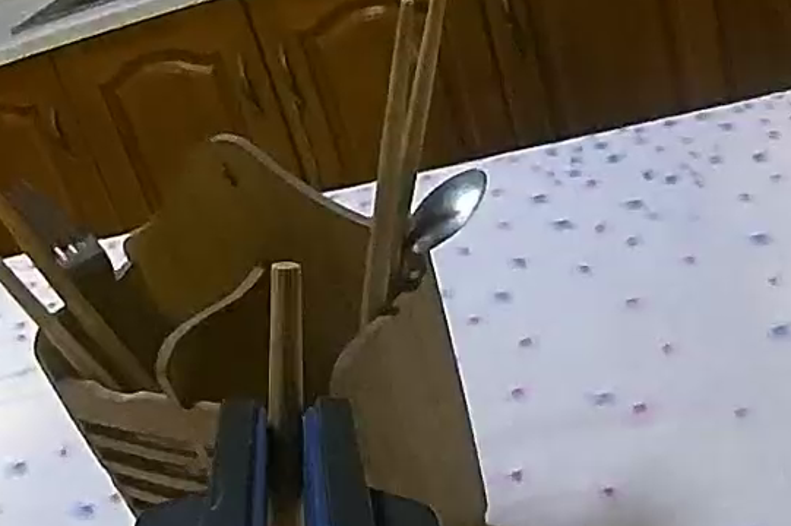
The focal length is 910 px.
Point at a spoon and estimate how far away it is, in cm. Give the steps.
Position in the image: (453, 200)
Endpoints: (402, 261), (479, 168)
Size in the image = sqrt((479 - 402)**2 + (261 - 168)**2) = 121 px
True size ~ 3.9 cm
Distance from the camera = focal length * true size / size in the image = 910 * 3.9 / 121 = 29.3 cm
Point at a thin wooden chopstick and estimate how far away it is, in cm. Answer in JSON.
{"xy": [63, 339], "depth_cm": 34.0}
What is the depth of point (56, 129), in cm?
152.6
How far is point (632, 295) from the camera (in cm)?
45.0
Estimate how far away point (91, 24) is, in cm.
141.1
